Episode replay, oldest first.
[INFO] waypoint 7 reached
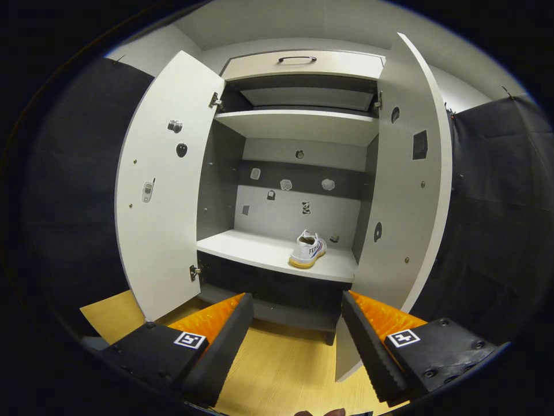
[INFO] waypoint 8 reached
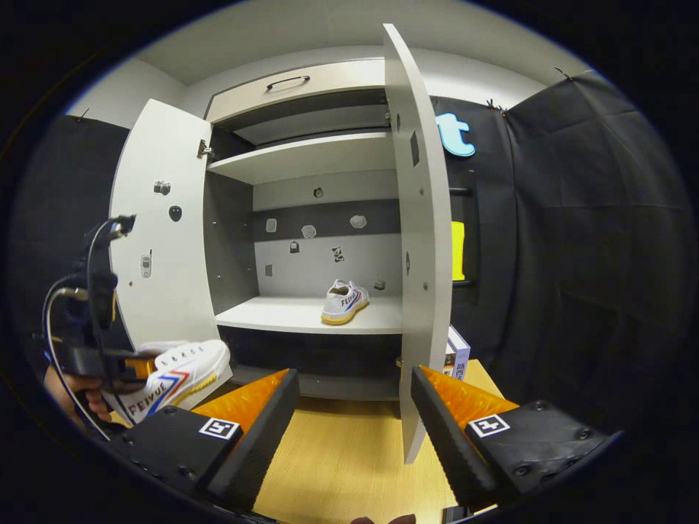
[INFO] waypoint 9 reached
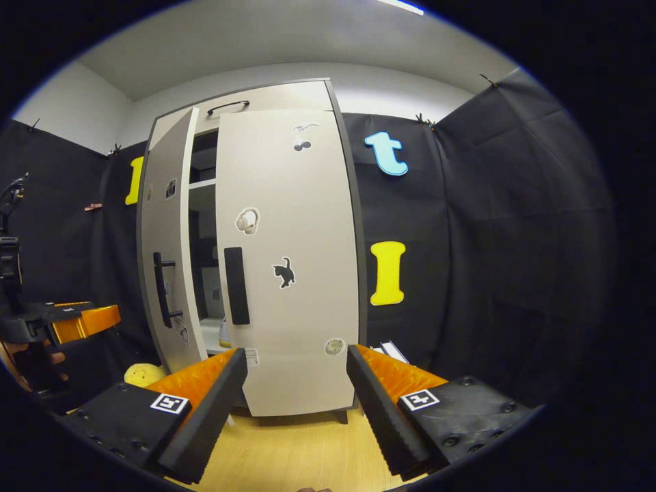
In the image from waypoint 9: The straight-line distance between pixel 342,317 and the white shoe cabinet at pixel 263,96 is 644 millimetres.
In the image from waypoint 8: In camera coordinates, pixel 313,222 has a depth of 740 millimetres.
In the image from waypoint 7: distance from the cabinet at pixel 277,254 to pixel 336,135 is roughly 481 millimetres
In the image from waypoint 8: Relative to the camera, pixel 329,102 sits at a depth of 470 millimetres.
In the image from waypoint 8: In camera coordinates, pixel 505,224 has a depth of 921 millimetres.
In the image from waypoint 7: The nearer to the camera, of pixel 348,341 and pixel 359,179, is pixel 348,341.
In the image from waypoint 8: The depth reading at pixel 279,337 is 808 millimetres.
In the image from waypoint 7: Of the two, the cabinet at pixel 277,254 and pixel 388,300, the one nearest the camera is pixel 388,300.
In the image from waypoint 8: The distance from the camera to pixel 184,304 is 415 millimetres.
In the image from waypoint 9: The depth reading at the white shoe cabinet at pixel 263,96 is 431 millimetres.
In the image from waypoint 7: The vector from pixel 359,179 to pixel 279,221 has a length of 362 millimetres.
